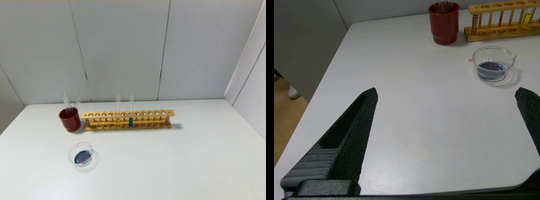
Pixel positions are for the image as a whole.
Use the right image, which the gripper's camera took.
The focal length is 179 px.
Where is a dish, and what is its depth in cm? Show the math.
Location: (492, 47)
Opposite edges: (472, 60), (512, 65)
Size in the image = sqrt((512 - 472)**2 + (65 - 60)**2) = 40 px
Physical size ~ 9.0 cm
Distance from the camera = focal length * physical size / size in the image = 179 * 9.0 / 40 = 40.3 cm
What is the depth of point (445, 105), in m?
0.36
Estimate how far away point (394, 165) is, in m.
0.28
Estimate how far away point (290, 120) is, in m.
1.43
